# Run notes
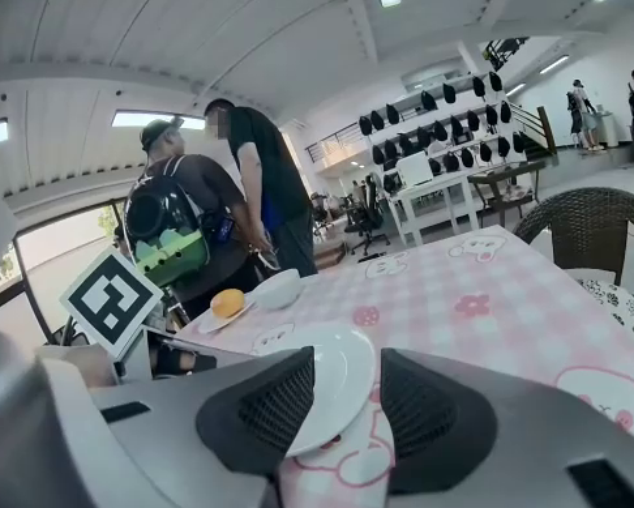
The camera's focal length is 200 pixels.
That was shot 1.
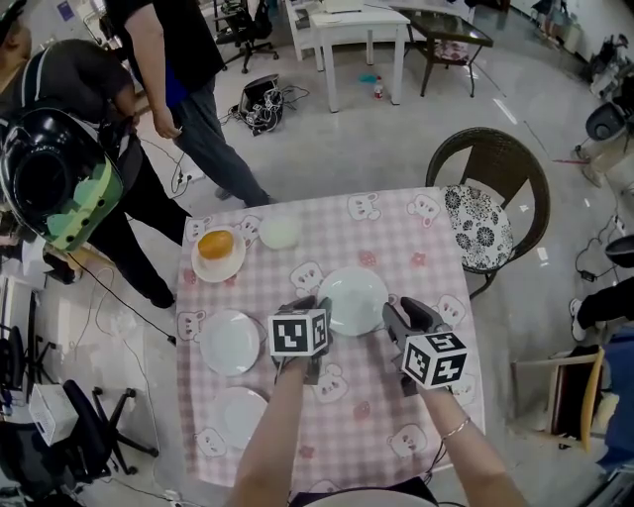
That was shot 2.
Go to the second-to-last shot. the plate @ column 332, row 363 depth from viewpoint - 18.0 cm
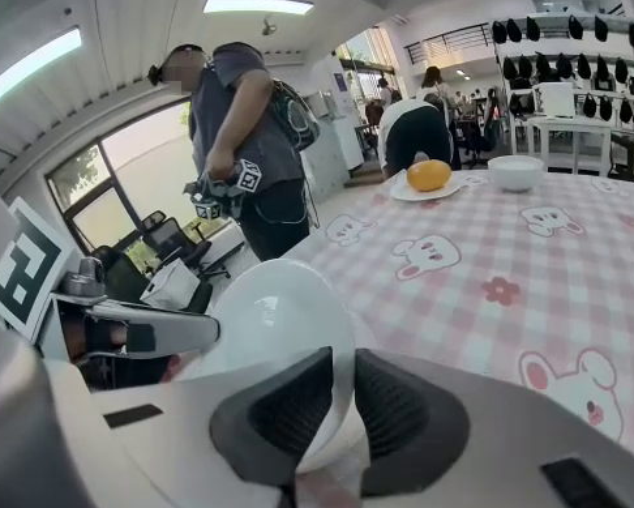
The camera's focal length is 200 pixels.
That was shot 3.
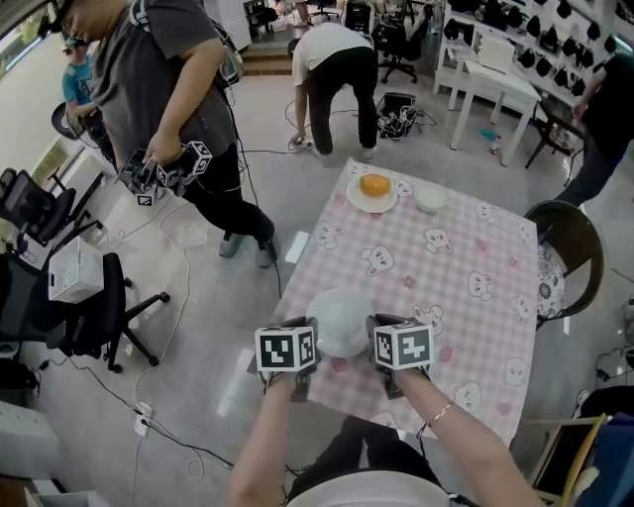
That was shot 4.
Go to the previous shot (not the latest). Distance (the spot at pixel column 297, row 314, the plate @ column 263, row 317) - 3.3 cm
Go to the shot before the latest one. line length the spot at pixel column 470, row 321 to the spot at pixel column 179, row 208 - 363.3 cm
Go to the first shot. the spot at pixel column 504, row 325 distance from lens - 11.3 cm
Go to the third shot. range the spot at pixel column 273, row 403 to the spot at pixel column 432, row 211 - 34.7 cm
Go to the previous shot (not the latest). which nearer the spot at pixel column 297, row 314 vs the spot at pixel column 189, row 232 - The spot at pixel column 297, row 314
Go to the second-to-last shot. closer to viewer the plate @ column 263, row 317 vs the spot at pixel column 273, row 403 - The spot at pixel column 273, row 403
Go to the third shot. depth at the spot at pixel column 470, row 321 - 13.2 cm
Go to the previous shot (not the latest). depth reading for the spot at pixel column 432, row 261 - 21.0 cm
